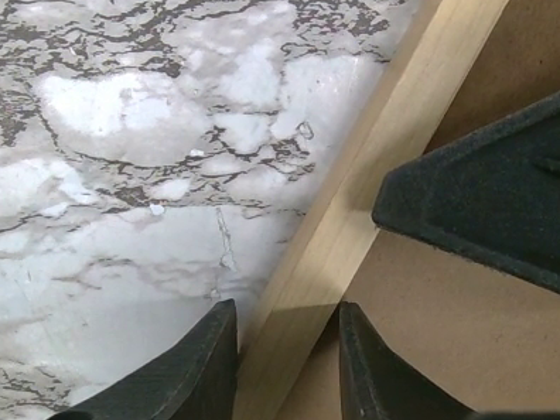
What depth does the camera see point column 2, row 95 at? [cm]
=> Around 13.5 cm
which is deeper point column 494, row 225 or point column 432, row 402
=> Point column 494, row 225
How far from the camera would you say point column 232, row 385 is? [cm]
=> Around 13.0 cm
For this image, determine the depth of point column 78, row 310. [cm]
=> Around 14.7 cm
Point column 494, row 54 is how far from the camera? [cm]
=> Around 14.5 cm
depth from camera for point column 379, row 118
[cm]
=> Around 13.5 cm
How much distance lies between point column 494, row 225 and point column 494, row 54, point to point? [cm]
=> Around 5.8 cm
Kindly provide the distance between point column 78, row 310 and point column 2, row 95. [cm]
=> Around 5.6 cm
